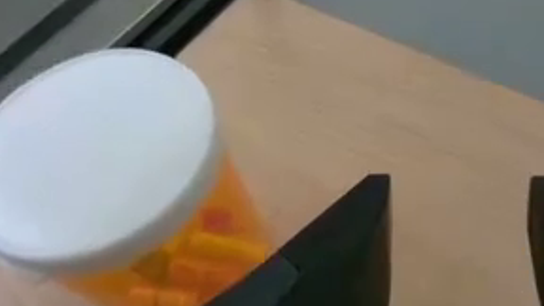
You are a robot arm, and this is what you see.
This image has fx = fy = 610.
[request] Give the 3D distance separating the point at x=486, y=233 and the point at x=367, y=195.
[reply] 8 centimeters
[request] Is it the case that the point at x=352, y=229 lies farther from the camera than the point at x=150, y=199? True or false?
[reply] False
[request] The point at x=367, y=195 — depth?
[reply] 10 centimeters
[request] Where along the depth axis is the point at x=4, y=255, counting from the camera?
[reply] 11 centimeters
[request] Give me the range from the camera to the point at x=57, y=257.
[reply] 11 centimeters
